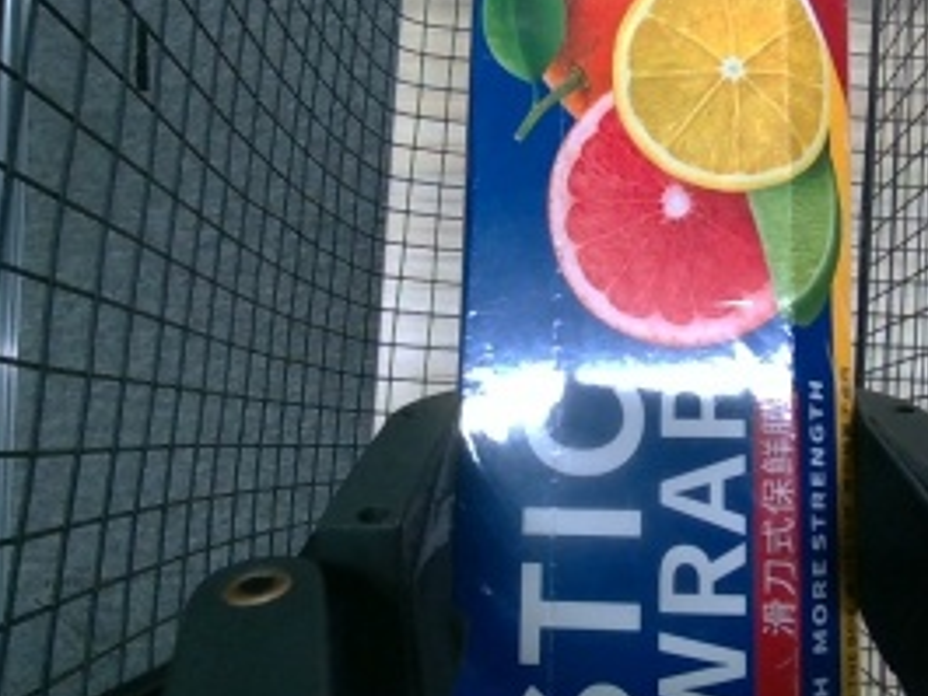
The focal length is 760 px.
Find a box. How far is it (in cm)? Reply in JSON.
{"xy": [656, 690], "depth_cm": 8.4}
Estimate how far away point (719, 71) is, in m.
0.092
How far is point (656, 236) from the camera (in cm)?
8.9
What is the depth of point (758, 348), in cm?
8.8
